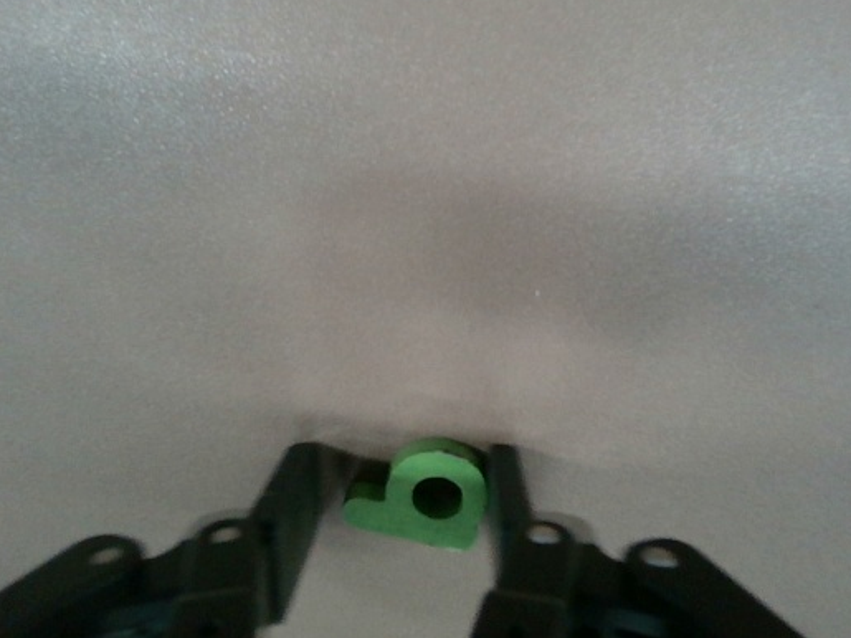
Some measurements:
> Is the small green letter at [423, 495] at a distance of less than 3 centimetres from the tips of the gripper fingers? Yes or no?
yes
